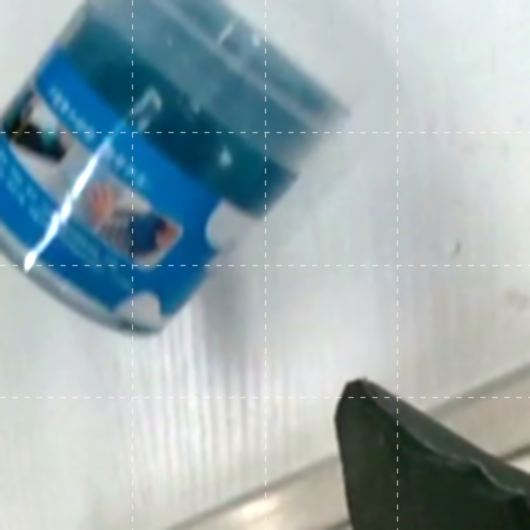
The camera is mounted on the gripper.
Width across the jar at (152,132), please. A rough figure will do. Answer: 7 cm.
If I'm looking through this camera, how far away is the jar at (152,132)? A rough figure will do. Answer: 18 cm.
